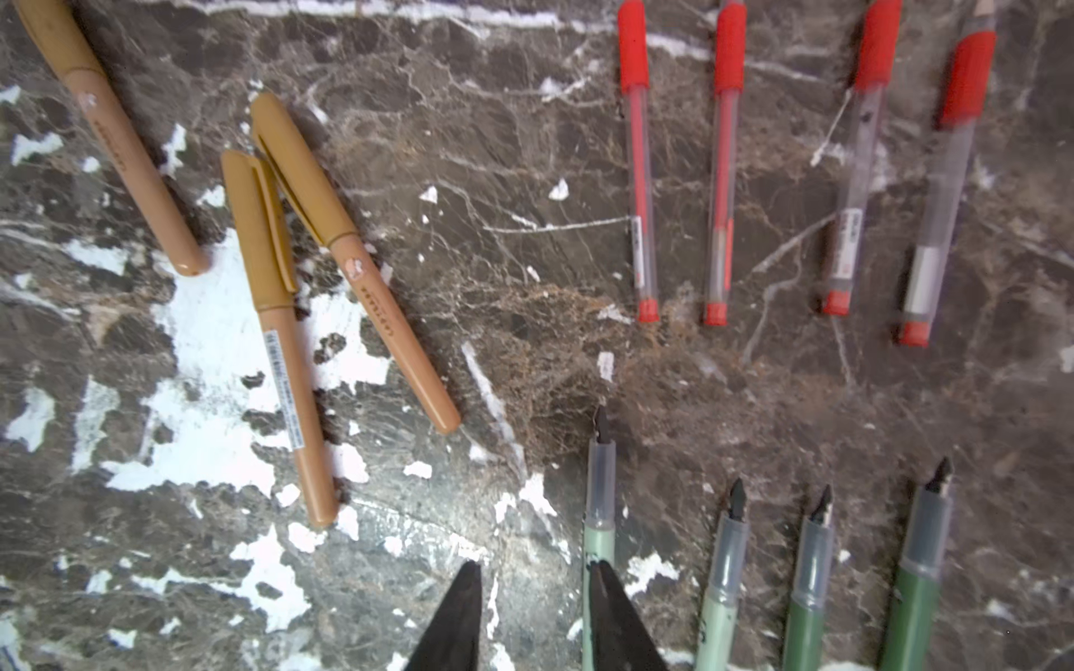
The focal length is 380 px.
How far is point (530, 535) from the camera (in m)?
0.154
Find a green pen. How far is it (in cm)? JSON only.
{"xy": [915, 597], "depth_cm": 14.6}
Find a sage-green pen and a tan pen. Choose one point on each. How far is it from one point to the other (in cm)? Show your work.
Sage-green pen: at (733, 532), depth ≈ 14.6 cm
Tan pen: at (311, 194), depth ≈ 14.1 cm
Offset in the image plane ≈ 20.1 cm
Depth offset = 14.6 - 14.1 = 0.5 cm
Distance = √(offset in the image plane² + depth offset²) = √(20.1² + 0.5²) = 20.1 cm
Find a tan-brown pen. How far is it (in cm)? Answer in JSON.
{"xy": [248, 175], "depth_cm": 14.1}
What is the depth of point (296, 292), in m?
0.153
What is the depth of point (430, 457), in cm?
15.4
